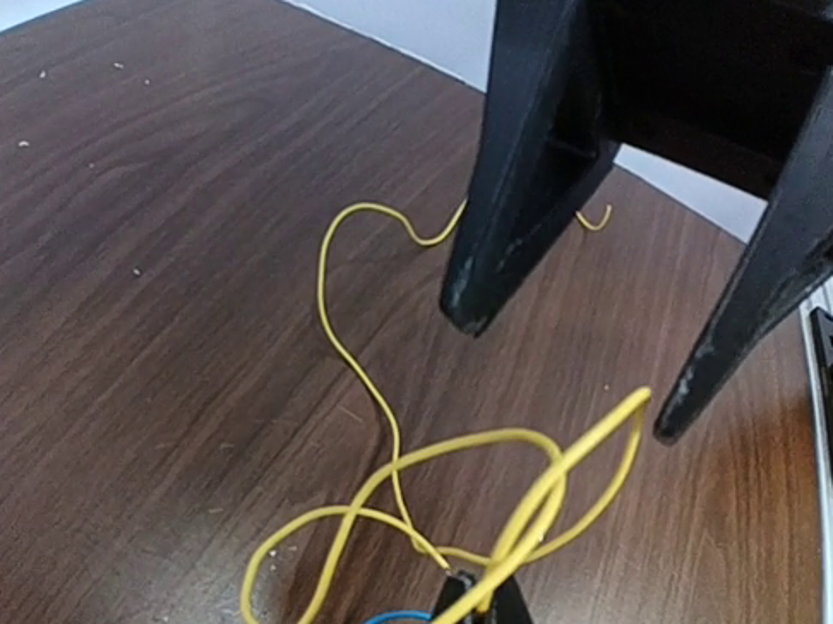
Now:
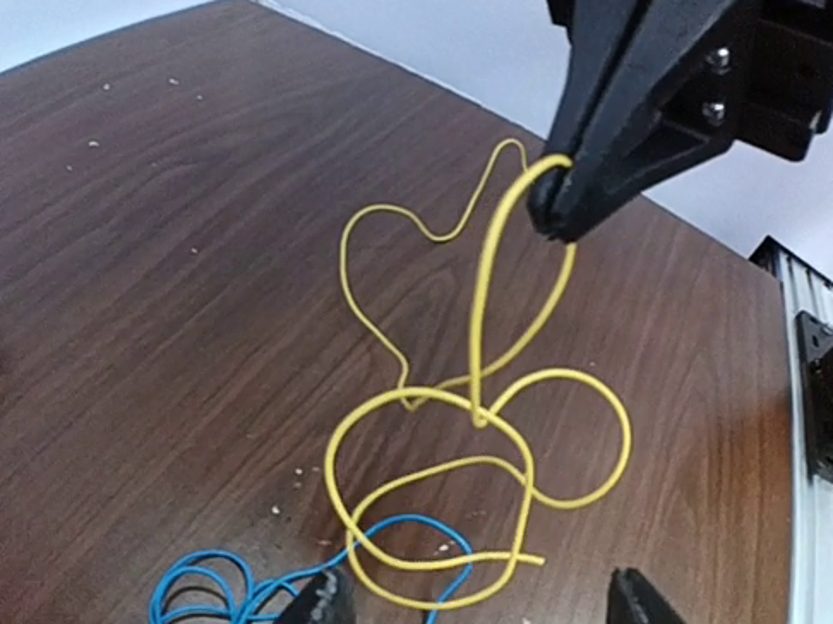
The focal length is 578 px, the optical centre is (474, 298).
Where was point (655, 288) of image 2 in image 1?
[667, 290]
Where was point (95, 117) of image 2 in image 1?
[27, 111]
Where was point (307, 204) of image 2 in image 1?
[270, 207]
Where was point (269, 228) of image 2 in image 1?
[226, 239]
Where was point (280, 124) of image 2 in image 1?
[239, 110]
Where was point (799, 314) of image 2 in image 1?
[814, 311]
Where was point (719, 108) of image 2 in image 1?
moved
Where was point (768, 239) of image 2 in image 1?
hidden
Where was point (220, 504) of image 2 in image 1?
[181, 601]
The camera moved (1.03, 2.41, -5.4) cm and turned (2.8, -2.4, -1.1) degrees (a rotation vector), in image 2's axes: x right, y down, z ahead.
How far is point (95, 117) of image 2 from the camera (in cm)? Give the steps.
In image 1: (27, 111)
Lens distortion: too large to triangulate
Depth ≈ 35.6 cm
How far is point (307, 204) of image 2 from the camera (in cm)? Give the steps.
In image 1: (270, 207)
Lens distortion: too large to triangulate
Depth ≈ 36.8 cm
